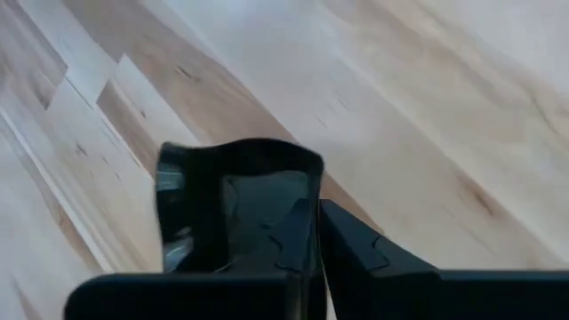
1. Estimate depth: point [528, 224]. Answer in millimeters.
115
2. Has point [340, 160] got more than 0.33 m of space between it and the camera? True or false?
false
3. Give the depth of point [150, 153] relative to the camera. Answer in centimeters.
18.8
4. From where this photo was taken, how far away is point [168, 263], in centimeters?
17.2
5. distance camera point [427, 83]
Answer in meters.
0.125
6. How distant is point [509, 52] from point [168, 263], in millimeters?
200
